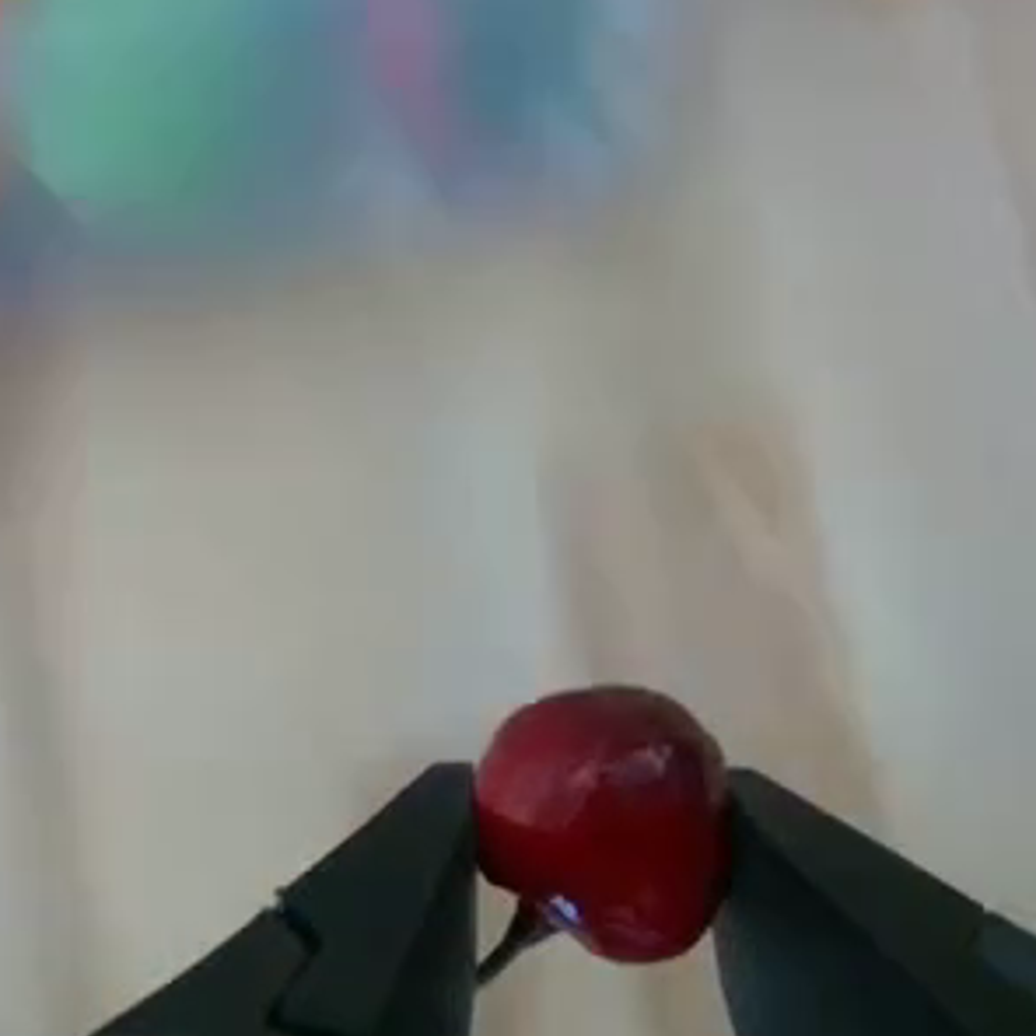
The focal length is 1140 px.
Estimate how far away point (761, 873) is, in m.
0.088
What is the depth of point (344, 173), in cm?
20.8
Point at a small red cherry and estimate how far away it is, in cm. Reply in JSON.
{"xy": [600, 817], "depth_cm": 9.4}
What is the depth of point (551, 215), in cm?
20.0
